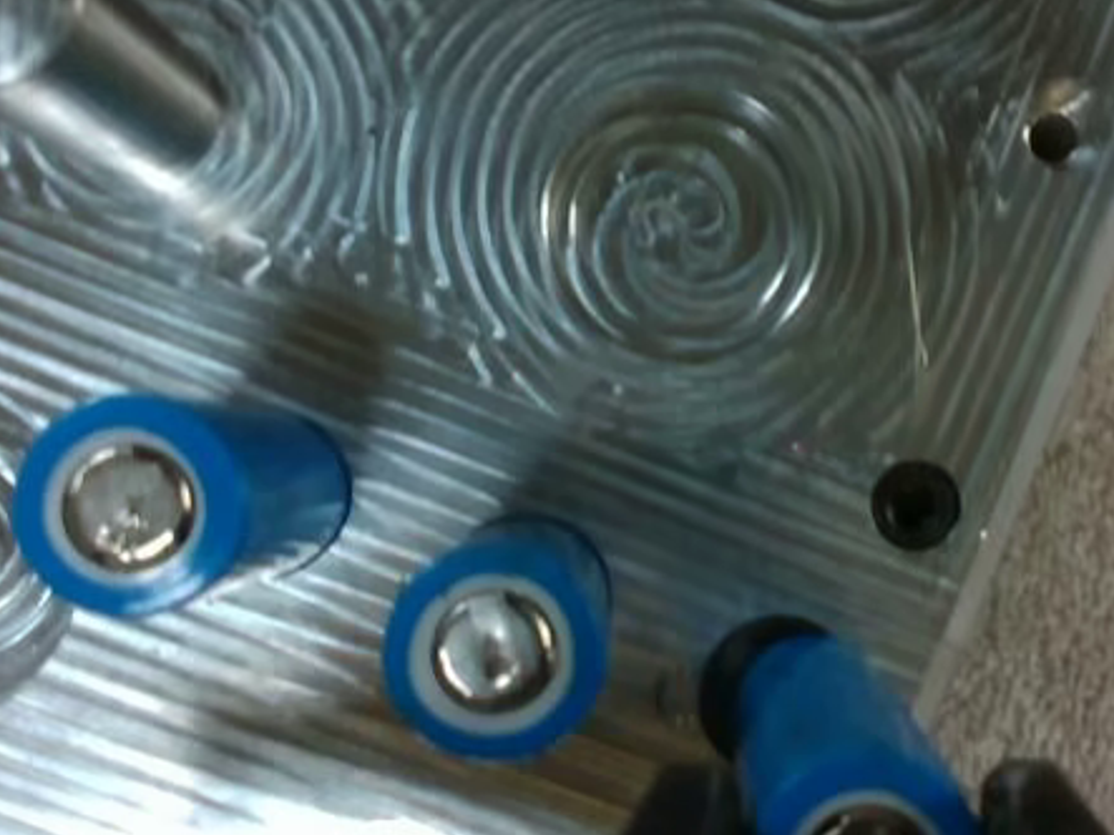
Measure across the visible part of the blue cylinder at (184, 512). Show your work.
Real size ~ 1.6 cm
Endpoints: (146, 395), (209, 589)
Size in pixels = sqrt((209 - 146)**2 + (589 - 395)**2) = 204 px
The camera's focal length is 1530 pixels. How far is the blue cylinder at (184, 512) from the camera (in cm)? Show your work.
Distance from the camera = focal length * real size / size in pixels = 1530 * 1.6 / 204 = 12.0 cm
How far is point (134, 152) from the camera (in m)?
0.16
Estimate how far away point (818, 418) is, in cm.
17.4
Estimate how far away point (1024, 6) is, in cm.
17.7
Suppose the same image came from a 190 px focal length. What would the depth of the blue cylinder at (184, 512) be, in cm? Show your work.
Distance from the camera = focal length * real size / size in pixels = 190 * 1.6 / 204 = 1.5 cm
